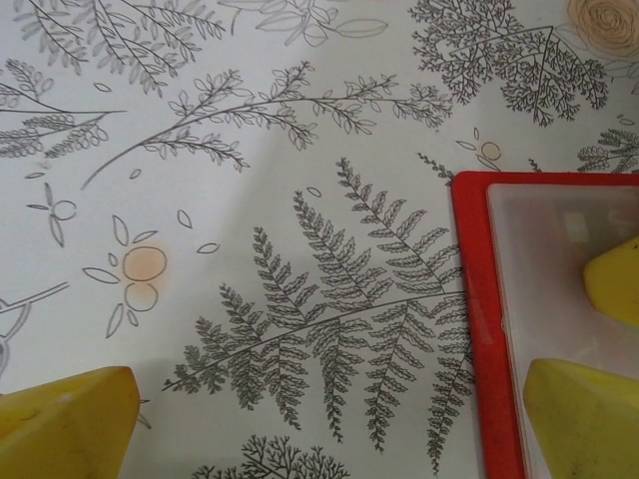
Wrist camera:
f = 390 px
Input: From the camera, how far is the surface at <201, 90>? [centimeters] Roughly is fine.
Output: Somewhere near 13 cm.
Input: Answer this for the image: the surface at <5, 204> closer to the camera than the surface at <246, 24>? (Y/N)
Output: Y
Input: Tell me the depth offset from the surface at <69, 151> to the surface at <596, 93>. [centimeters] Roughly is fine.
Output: My estimate is 3 cm.
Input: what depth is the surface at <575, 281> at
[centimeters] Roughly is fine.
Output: 13 cm, roughly.
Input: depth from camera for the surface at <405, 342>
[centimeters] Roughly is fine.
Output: Around 12 cm.
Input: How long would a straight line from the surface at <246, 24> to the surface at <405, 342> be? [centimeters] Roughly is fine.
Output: Around 13 cm.
